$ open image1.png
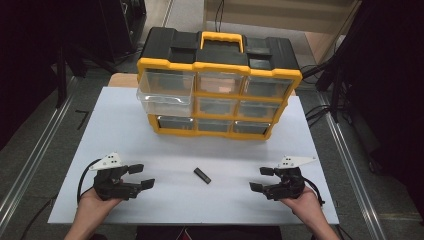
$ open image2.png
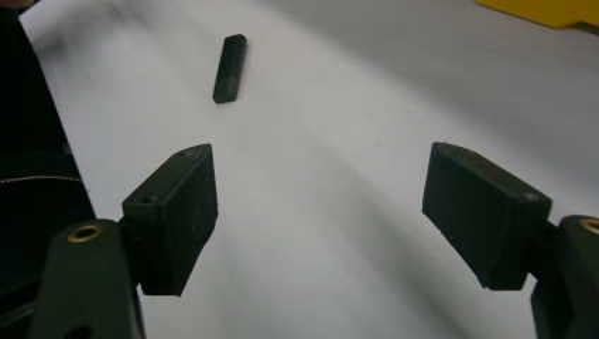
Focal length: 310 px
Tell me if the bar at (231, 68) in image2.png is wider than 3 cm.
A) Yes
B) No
B
